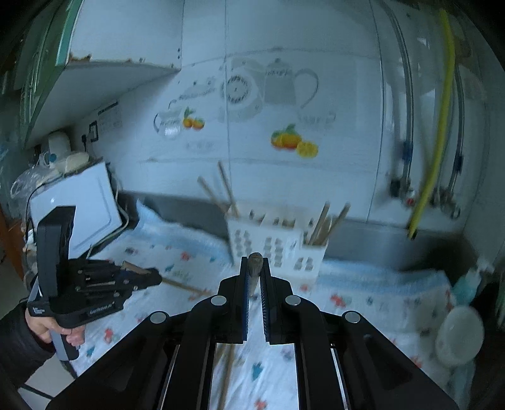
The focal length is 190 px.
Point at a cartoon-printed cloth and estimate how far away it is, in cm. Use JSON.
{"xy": [407, 295], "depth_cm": 30.0}
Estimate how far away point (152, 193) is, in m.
0.57
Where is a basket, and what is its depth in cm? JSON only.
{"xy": [272, 231], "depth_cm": 33.1}
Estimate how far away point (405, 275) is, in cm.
35.4
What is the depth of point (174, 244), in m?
0.51
